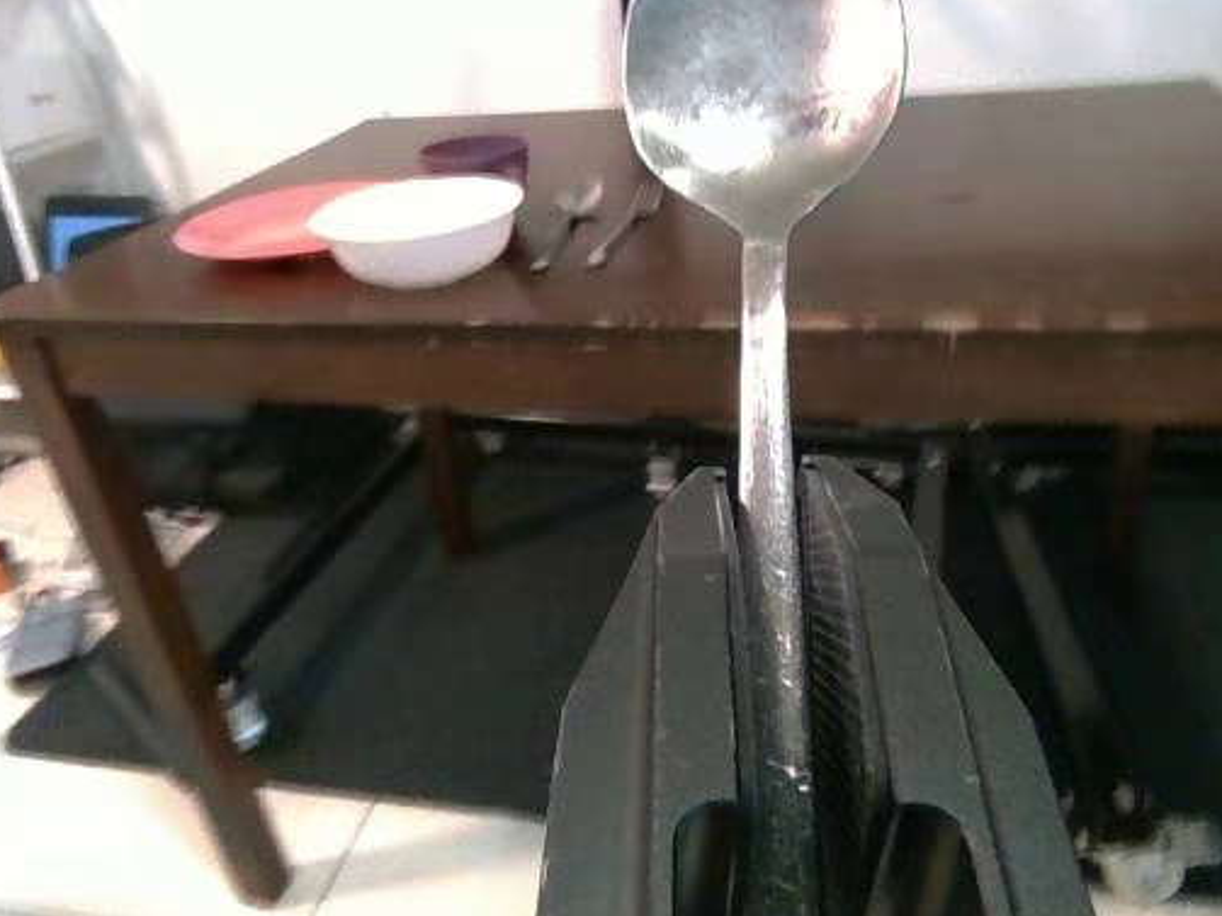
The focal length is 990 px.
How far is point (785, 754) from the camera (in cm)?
7.9
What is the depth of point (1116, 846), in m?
0.865
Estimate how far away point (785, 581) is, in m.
0.089
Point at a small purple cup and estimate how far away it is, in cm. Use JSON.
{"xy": [474, 154], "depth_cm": 81.2}
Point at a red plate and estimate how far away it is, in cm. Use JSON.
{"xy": [251, 224], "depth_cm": 84.5}
